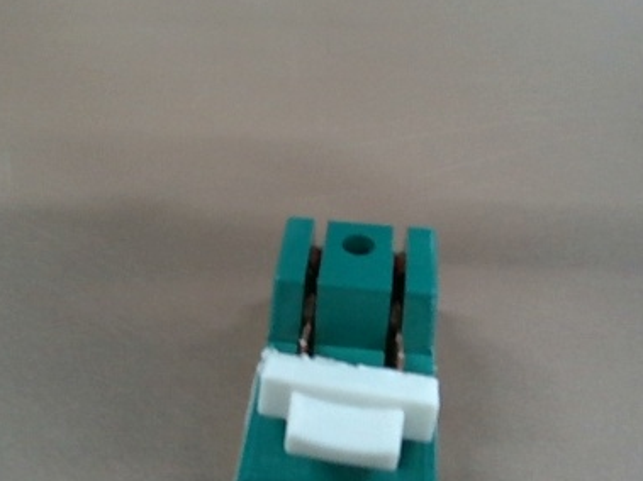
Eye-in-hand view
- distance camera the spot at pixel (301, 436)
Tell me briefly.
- Its depth is about 126 millimetres.
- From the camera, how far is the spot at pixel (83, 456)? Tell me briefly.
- Looks like 175 millimetres.
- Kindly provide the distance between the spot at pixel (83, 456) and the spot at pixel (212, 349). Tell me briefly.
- That's roughly 52 millimetres.
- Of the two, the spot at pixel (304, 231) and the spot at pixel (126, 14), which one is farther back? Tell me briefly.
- The spot at pixel (126, 14), I'd say.
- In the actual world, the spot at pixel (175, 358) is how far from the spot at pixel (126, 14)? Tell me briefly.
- I'd say 312 millimetres.
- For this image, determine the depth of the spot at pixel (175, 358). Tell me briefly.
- Around 205 millimetres.
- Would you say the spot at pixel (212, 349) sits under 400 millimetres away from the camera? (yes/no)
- yes
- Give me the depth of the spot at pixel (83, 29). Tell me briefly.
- It's 421 millimetres away.
